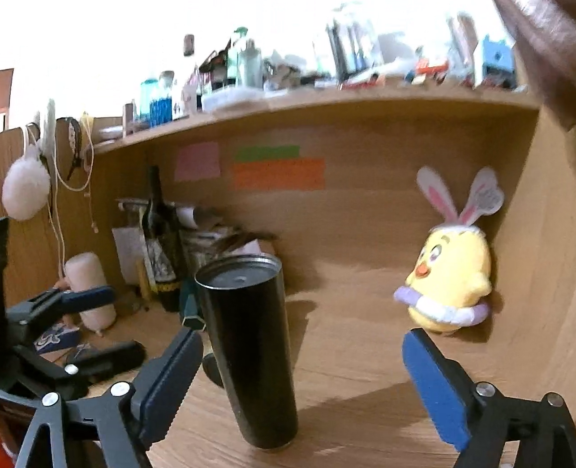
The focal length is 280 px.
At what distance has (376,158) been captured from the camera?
485 mm

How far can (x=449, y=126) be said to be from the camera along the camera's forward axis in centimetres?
40.8

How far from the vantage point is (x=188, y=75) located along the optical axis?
387 millimetres

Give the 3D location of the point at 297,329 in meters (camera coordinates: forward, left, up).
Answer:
(0.456, -0.016, -0.164)

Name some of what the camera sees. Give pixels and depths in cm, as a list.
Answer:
- yellow chick plush (449, 284): 34.3 cm
- dark wine bottle (163, 248): 48.9 cm

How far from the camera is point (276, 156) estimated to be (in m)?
0.56

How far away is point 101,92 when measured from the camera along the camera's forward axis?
0.70m

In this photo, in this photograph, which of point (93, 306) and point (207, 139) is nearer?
point (93, 306)

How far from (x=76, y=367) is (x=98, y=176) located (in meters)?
0.56

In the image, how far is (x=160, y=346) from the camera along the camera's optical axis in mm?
417

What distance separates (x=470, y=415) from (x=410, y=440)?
254 millimetres

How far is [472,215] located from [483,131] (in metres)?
0.17

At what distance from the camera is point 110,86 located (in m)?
0.69

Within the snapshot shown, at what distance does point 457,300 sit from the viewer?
334 mm

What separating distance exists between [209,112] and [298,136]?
235 millimetres

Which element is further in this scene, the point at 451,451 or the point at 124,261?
the point at 124,261

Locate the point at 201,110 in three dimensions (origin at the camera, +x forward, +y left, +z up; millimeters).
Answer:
(347, 121, 174)

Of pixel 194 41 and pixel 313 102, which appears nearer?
pixel 313 102
